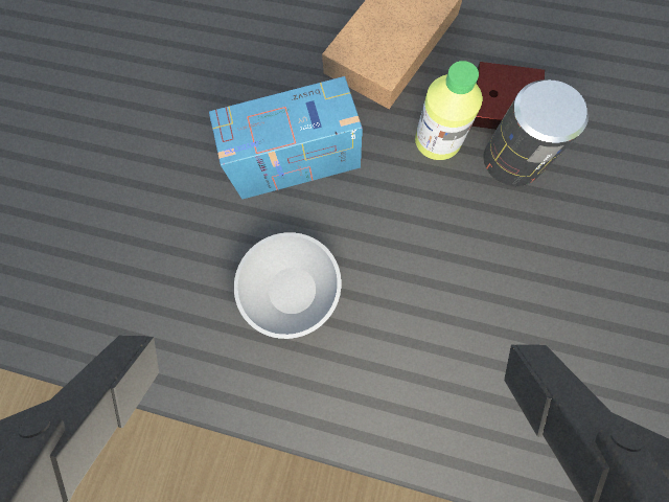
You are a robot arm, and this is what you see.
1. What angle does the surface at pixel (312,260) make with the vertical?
39°
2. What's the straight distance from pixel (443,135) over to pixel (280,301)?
26.7 cm
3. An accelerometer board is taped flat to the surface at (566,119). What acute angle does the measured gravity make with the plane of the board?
90°
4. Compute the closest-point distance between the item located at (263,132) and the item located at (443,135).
7.8 cm
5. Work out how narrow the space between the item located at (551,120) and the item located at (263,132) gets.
15.5 cm
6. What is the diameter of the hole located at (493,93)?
1.1 cm
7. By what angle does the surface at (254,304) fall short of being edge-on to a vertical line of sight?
35°
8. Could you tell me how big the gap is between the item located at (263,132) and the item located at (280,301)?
7.3 cm
